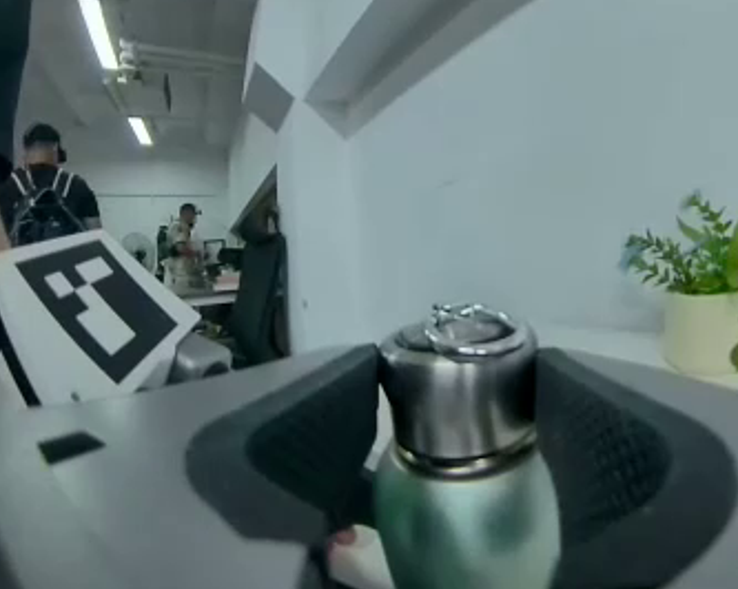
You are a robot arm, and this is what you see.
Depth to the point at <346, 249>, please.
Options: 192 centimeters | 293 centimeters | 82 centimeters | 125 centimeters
125 centimeters
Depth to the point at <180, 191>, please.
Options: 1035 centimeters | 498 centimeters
498 centimeters
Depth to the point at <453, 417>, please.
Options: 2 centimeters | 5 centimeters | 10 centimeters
10 centimeters
